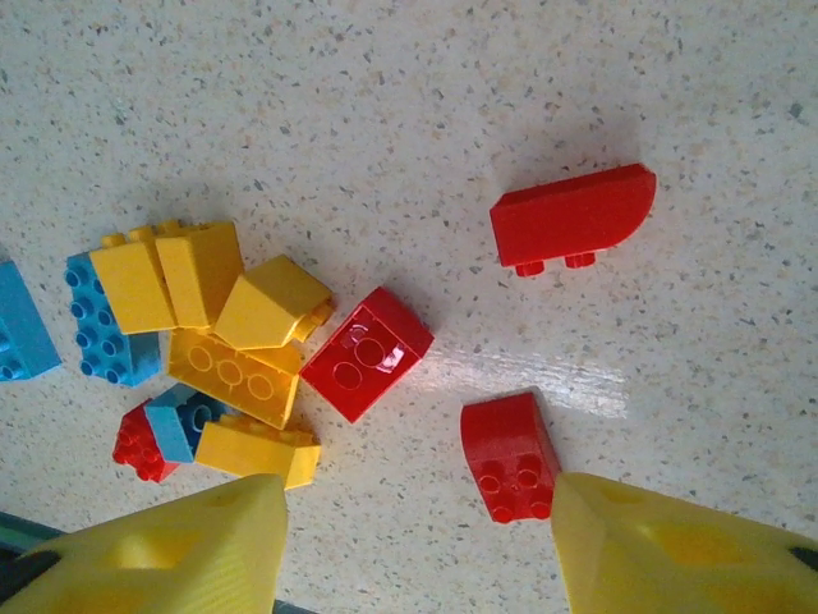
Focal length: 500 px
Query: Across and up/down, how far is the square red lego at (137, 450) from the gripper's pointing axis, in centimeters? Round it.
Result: 15cm to the left, 11cm down
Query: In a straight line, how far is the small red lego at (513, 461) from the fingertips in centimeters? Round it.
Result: 11cm
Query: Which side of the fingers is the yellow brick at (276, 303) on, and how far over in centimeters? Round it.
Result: 5cm to the left
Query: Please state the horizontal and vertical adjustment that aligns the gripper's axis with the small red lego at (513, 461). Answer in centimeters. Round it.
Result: 4cm to the right, 7cm down
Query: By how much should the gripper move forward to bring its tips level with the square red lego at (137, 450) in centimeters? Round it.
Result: 14cm
